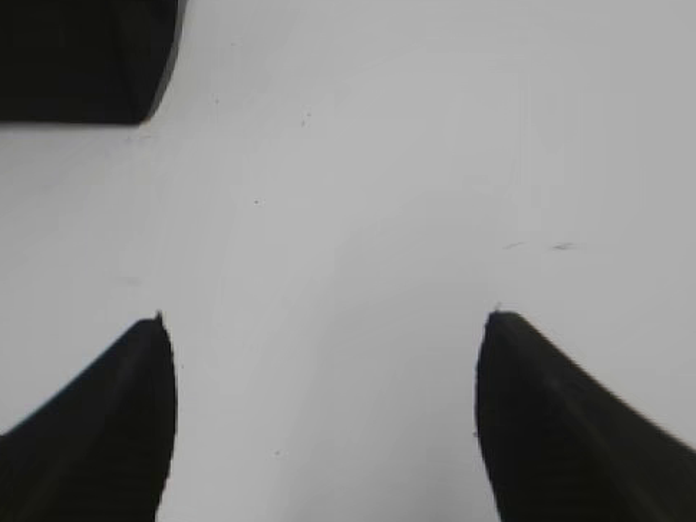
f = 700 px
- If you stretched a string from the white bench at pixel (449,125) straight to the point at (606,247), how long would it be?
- about 12.0 centimeters
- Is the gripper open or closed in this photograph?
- The gripper is open.
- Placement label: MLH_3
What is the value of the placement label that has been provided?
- MLH_3
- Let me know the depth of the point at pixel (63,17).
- about 36.5 centimeters
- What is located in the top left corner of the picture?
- It is a black object with a straight lower edge and a slanted right side, only partly in view.
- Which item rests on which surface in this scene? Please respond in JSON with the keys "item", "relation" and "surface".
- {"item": "black object", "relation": "on", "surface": "white surface"}
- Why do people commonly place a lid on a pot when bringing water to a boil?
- A lid traps heat and steam, so the water boils sooner.
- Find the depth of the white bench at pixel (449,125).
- about 44.1 centimeters
